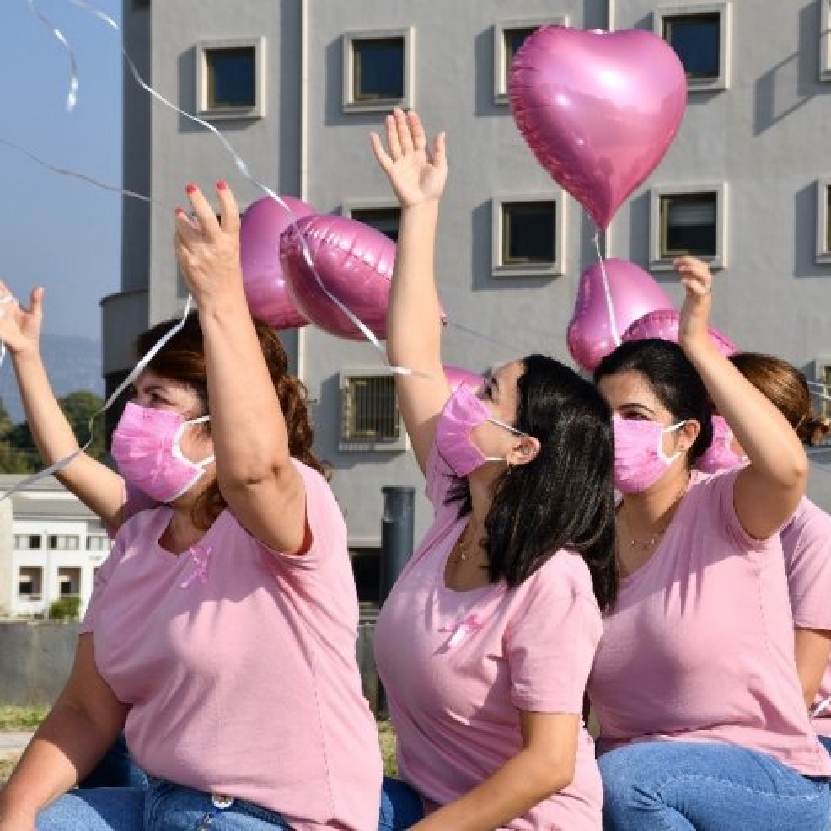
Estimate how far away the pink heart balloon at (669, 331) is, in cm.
636.3
